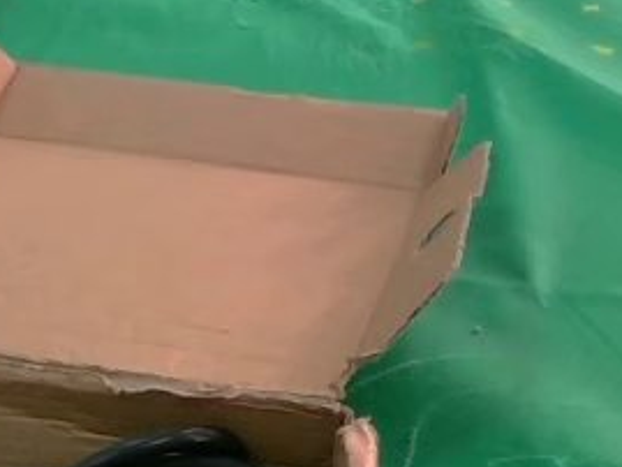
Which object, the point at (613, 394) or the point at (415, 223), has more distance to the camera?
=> Farther: the point at (415, 223)
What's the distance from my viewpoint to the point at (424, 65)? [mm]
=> Depth: 500 millimetres.
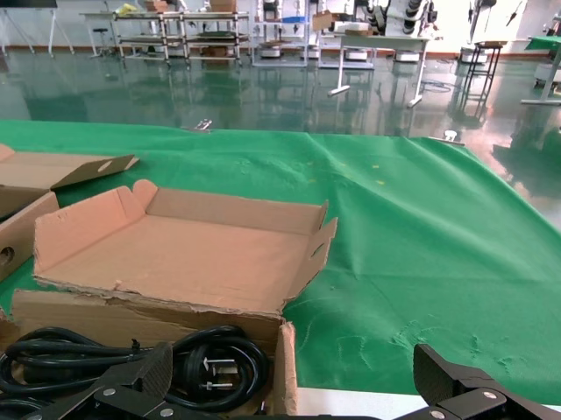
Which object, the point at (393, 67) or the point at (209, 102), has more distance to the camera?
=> Farther: the point at (393, 67)
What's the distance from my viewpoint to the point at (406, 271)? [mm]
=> Depth: 357 millimetres.
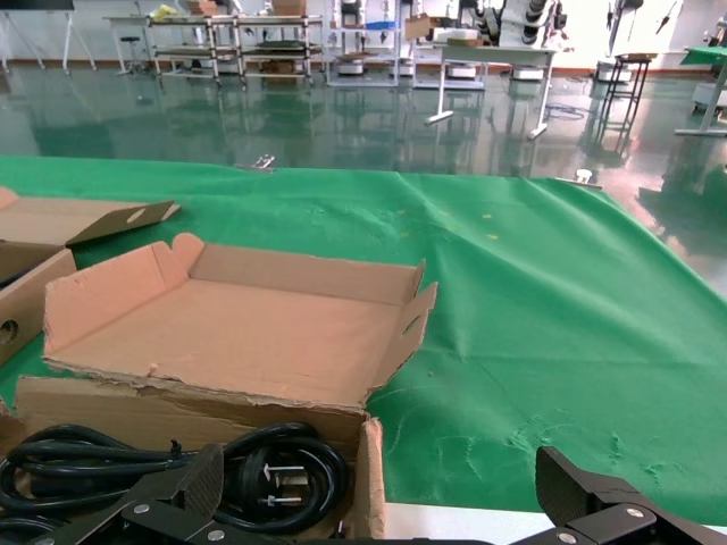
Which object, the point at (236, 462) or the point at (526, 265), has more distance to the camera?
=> Farther: the point at (526, 265)
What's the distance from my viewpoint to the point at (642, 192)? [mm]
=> Depth: 2385 millimetres.
